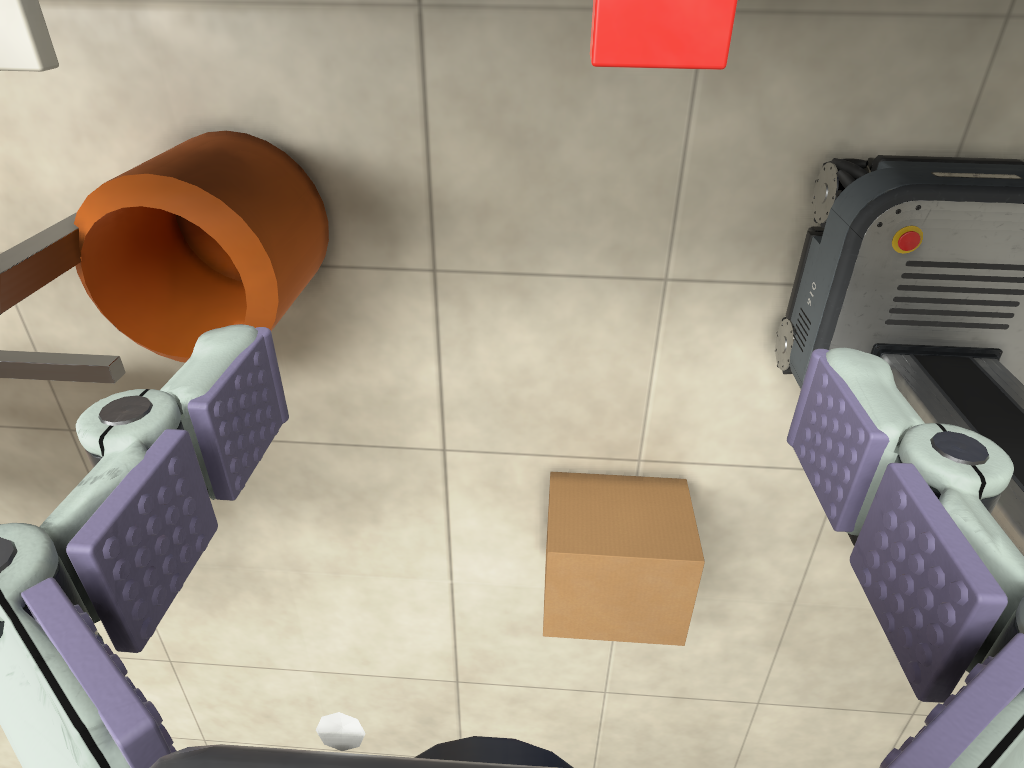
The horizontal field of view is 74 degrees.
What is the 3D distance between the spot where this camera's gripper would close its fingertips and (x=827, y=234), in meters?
1.235

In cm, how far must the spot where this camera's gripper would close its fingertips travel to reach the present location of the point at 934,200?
118.1

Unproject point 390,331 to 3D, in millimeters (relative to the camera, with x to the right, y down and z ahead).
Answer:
(-280, -121, 1558)

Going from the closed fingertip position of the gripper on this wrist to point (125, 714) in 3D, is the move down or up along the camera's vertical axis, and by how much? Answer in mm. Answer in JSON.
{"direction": "down", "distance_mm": 34}

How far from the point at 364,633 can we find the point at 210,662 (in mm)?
602

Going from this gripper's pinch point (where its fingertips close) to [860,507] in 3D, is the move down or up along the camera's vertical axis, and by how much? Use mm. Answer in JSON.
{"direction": "down", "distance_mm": 22}

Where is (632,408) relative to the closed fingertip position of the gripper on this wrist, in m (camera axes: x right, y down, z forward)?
(0.286, 0.060, 1.488)

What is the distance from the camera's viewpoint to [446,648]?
2.191 m

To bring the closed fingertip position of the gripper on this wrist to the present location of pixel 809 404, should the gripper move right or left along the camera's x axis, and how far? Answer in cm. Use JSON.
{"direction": "right", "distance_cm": 5.3}

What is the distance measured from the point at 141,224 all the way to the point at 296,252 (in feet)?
1.043

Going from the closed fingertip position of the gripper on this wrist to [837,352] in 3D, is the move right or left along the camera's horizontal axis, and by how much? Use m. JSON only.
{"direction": "right", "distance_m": 0.056}

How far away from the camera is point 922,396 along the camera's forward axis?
1.089 m

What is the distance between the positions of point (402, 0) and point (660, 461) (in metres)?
1.164

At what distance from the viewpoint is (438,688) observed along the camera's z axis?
2.315 m

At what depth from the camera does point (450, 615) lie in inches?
82.62

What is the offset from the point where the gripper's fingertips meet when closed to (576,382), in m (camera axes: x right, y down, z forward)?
(0.148, -0.003, 1.458)

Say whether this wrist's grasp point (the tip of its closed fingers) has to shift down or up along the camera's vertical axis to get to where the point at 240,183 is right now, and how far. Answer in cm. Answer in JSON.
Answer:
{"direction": "up", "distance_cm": 34.7}

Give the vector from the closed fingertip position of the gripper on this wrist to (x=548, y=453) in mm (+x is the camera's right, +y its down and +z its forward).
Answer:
(88, 178, 1581)

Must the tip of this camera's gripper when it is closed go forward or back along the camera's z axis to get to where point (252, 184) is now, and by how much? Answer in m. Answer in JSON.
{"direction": "forward", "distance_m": 1.055}

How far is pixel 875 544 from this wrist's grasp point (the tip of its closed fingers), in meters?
0.067
